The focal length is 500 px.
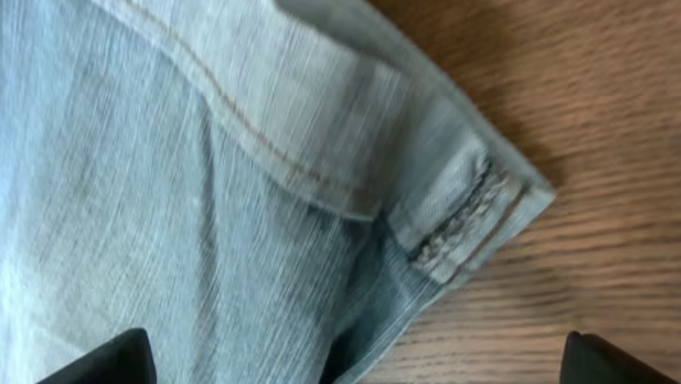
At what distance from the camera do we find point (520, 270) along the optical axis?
0.409ft

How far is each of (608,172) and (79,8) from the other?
0.562ft

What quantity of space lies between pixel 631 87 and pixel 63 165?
0.626 ft

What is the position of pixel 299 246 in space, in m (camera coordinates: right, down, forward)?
(-0.011, 0.014, 0.135)

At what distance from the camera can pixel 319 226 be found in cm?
13.1

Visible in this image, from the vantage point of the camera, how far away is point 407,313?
0.448ft

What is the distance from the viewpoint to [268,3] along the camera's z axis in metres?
0.124

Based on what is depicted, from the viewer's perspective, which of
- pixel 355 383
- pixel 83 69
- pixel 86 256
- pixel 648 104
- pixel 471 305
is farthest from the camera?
pixel 86 256

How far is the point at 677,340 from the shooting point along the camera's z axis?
0.111 meters

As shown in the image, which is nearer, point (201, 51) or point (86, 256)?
point (201, 51)

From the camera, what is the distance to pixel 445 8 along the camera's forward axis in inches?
4.65

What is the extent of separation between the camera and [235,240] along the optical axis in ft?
0.499

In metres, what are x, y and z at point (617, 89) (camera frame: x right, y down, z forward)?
(0.061, -0.023, 0.105)

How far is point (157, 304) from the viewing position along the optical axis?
0.185 metres

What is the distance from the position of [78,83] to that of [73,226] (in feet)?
0.186

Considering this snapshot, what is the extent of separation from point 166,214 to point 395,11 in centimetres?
10.3

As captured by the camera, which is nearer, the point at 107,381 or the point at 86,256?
the point at 107,381

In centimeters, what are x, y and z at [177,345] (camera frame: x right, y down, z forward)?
(-5.8, 5.5, 18.2)

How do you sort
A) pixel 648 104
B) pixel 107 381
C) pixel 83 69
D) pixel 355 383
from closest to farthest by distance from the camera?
pixel 107 381, pixel 648 104, pixel 355 383, pixel 83 69

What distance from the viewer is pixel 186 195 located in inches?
6.51

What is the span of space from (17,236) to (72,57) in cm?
9.0

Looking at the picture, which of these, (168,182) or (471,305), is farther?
(168,182)

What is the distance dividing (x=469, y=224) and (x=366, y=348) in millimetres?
52
